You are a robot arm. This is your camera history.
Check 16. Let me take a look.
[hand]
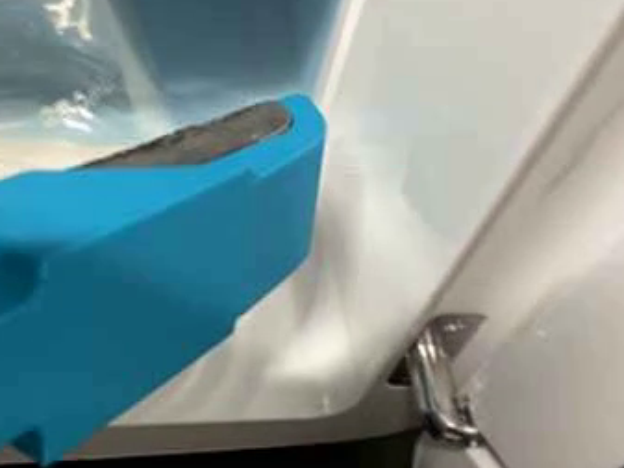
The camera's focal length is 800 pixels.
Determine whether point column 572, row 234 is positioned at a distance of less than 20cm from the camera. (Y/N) Y
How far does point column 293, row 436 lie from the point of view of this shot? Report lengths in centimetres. 20.1
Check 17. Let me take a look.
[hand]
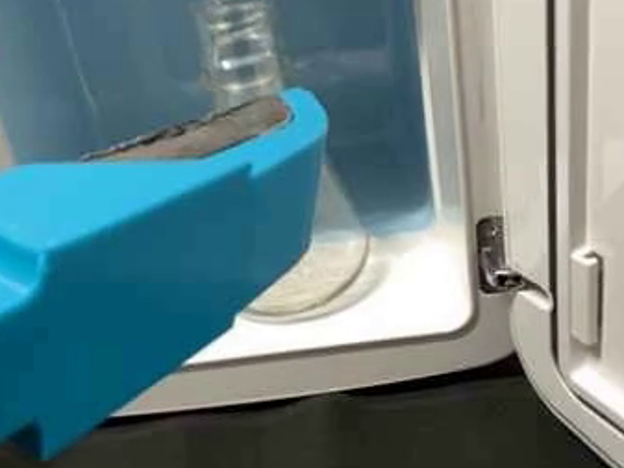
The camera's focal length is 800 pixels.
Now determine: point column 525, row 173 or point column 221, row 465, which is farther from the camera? point column 221, row 465
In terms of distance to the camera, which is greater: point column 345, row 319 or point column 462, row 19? point column 345, row 319
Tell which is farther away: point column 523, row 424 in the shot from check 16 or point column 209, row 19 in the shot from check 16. point column 209, row 19 in the shot from check 16
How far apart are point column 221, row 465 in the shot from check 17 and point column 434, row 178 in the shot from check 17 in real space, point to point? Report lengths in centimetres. 16.2
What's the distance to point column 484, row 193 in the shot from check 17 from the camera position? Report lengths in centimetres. 30.9
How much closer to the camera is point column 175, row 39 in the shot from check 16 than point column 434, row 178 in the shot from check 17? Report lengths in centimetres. 12.9
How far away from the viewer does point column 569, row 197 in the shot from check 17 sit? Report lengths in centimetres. 26.2
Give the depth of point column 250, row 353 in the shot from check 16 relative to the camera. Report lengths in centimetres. 20.0
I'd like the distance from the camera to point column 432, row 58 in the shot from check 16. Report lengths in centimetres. 14.9
